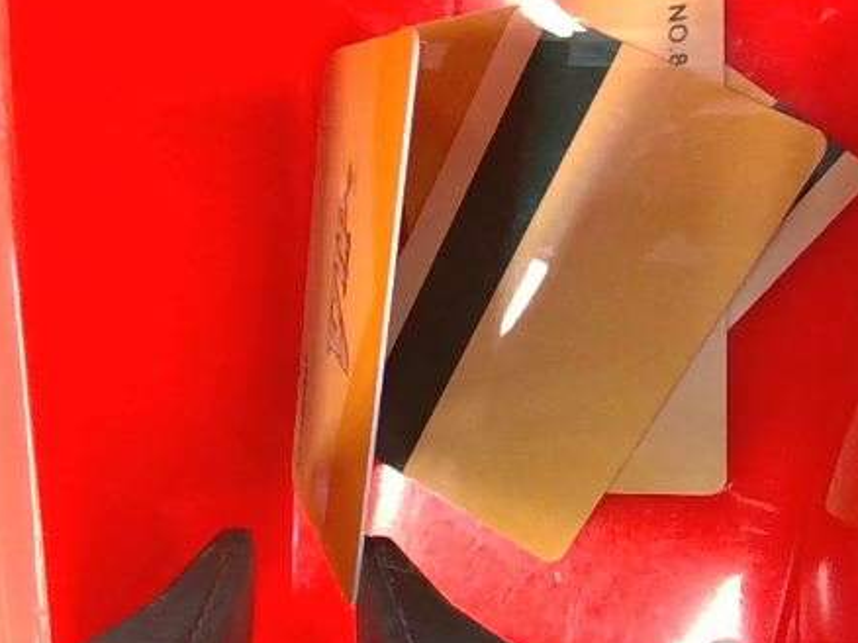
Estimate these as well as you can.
How long is the gold credit card @ (x=645, y=171) in reality? -> Approximately 84 mm.
